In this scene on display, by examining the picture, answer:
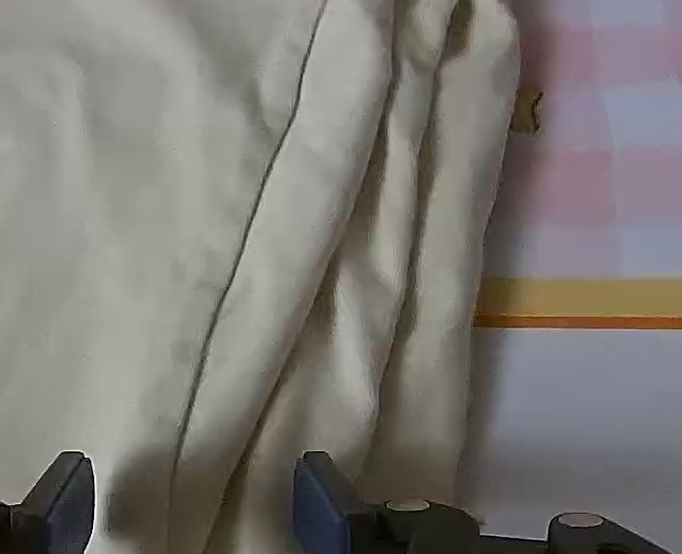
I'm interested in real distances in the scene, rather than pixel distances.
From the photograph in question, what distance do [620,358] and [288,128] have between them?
0.104 meters

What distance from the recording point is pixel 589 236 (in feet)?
0.684

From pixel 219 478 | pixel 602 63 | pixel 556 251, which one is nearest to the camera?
pixel 219 478

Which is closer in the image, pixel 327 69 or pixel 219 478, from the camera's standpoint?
pixel 219 478

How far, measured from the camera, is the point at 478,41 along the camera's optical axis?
0.225m

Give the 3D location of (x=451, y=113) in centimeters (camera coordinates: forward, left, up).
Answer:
(21.3, -3.1, 4.4)

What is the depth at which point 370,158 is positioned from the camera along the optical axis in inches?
7.98

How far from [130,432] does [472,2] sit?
0.540ft

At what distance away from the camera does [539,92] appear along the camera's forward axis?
0.239 m

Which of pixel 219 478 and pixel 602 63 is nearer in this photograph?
pixel 219 478

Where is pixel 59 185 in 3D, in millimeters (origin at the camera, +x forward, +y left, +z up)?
(216, 80, 26)

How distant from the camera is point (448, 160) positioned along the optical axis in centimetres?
20.6

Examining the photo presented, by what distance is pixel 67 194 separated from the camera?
214mm

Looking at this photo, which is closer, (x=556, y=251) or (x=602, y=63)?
(x=556, y=251)

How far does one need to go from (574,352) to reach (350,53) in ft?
0.324

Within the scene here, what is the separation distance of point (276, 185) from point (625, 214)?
0.316 ft

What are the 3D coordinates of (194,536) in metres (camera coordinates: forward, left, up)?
(0.140, 0.026, -0.048)

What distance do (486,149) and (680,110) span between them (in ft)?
0.227

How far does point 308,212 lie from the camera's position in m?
0.188

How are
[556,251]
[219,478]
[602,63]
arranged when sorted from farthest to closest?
[602,63]
[556,251]
[219,478]

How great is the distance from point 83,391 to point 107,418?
1.1 centimetres

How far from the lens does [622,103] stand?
230 millimetres

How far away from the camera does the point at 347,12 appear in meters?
0.219
